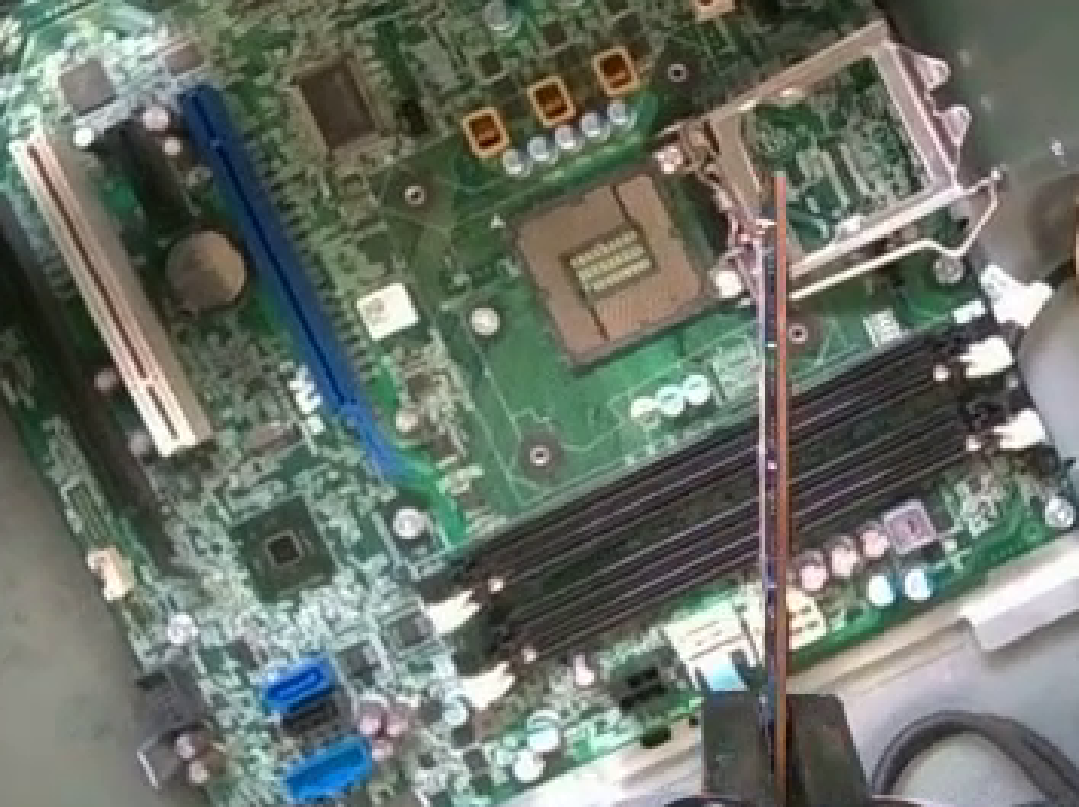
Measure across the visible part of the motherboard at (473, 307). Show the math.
Real span ≈ 24.7 cm
Endpoints: (57, 489), (943, 104)
Span in pixels = √((943 − 57)² + (489 − 104)²) = 966 px
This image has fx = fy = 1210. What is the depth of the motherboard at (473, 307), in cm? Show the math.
Depth = focal length × real span ÷ span in pixels = 1210 × 24.7 ÷ 966 = 30.9 cm
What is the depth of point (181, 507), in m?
0.31
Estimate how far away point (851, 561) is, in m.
0.31
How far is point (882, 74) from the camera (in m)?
0.29
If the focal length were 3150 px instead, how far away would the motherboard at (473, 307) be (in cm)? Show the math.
Depth = focal length × real span ÷ span in pixels = 3150 × 24.7 ÷ 966 = 80.5 cm
